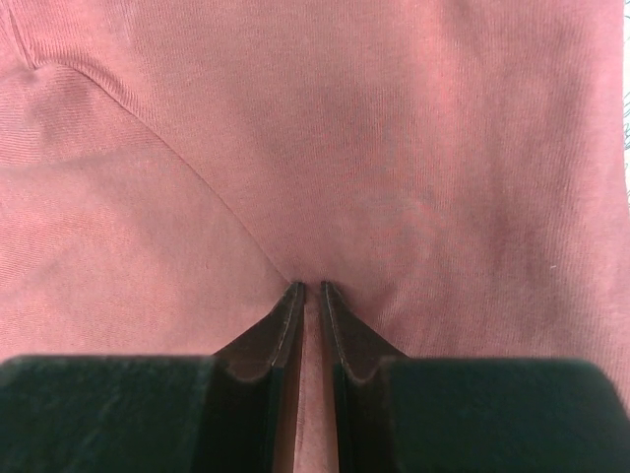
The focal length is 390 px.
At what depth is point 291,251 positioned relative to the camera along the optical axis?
137mm

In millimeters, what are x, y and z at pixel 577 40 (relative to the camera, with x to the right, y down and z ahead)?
(70, -54, 103)

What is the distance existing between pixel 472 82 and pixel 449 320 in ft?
0.252

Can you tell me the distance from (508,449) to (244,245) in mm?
117

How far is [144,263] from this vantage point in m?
0.143

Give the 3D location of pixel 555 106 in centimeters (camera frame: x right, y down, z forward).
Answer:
(6.8, -3.8, 10.8)

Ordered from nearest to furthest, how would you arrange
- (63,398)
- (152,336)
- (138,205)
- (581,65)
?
(63,398) < (581,65) < (138,205) < (152,336)

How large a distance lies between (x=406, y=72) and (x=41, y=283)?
0.146 metres

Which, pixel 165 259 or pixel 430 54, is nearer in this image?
pixel 430 54

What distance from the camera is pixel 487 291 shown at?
0.128m

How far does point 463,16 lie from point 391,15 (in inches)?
0.80

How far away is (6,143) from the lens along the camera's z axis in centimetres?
11.8

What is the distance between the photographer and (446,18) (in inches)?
4.29

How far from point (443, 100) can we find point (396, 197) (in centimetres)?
3.3

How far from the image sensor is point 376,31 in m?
0.111

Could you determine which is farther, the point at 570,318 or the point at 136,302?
the point at 136,302

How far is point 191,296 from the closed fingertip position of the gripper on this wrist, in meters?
0.047

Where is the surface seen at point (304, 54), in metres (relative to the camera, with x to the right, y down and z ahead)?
(-0.003, -0.054, 0.112)

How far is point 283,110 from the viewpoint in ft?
0.390

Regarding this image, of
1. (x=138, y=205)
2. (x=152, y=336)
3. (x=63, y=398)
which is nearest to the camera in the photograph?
(x=63, y=398)

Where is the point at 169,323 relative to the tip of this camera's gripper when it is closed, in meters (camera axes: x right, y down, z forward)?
(-0.057, 0.014, 0.005)

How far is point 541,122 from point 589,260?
0.140 feet

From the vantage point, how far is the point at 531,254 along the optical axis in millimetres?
120

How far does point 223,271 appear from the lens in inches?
5.67

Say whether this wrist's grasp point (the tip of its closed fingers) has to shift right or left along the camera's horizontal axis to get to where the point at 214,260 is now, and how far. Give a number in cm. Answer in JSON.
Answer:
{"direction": "left", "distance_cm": 3.6}

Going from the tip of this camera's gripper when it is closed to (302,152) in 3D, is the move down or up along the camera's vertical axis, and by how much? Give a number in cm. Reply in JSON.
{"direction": "up", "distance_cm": 4.7}
